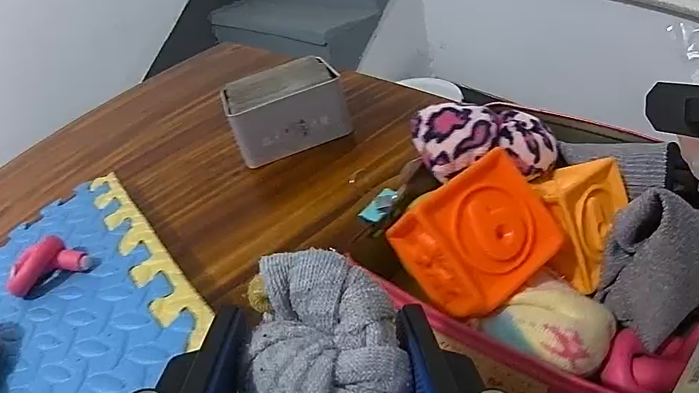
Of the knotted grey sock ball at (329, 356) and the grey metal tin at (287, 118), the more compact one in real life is the knotted grey sock ball.
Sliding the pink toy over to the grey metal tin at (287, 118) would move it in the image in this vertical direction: up.
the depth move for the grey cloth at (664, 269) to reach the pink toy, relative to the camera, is farther
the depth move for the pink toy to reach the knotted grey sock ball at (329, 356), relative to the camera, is closer
